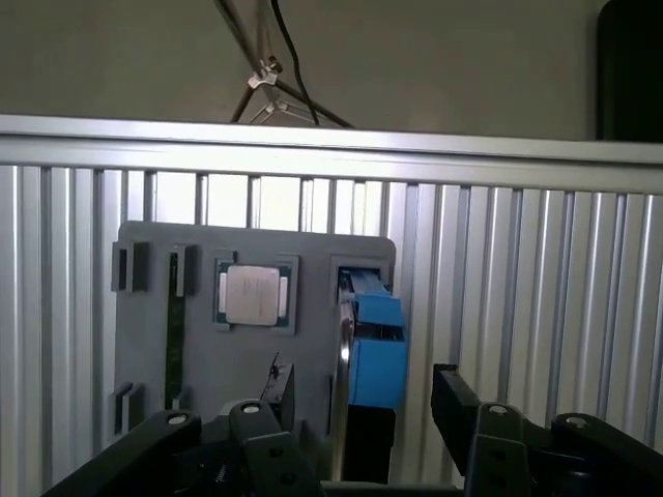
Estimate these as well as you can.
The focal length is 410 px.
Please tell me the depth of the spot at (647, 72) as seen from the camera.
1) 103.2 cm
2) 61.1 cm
1) 103.2 cm
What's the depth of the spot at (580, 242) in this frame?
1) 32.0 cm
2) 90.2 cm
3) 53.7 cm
1) 32.0 cm
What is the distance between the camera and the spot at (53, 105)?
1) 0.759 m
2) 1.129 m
2) 1.129 m
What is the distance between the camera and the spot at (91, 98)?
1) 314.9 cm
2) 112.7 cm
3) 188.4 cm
2) 112.7 cm
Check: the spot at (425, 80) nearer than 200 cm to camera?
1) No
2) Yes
2) Yes
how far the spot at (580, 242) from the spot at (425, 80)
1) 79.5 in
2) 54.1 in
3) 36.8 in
3) 36.8 in
